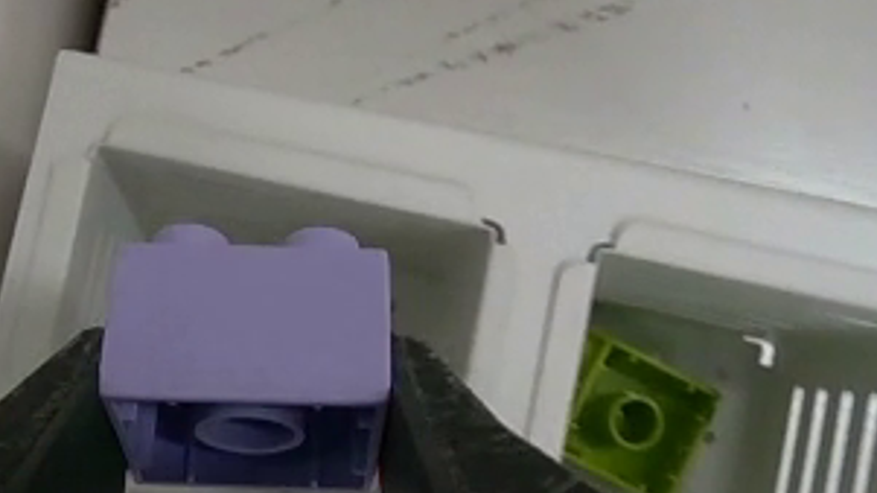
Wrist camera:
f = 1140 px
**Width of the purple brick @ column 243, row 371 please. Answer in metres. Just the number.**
0.031

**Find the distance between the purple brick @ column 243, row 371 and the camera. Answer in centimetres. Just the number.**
12.2

